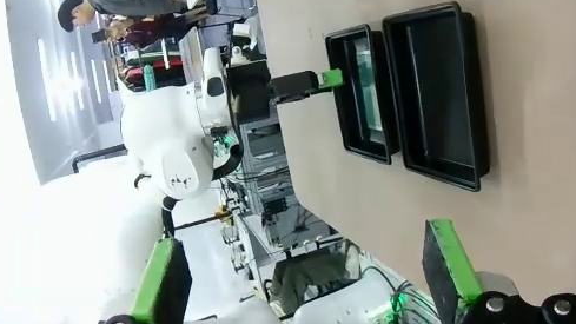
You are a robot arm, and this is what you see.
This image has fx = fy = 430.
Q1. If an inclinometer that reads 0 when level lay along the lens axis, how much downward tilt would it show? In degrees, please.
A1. 16°.

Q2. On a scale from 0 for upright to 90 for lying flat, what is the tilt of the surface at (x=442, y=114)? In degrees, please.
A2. 88°.

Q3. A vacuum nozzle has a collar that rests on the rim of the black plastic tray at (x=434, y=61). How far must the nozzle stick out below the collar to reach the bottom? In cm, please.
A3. 3 cm.

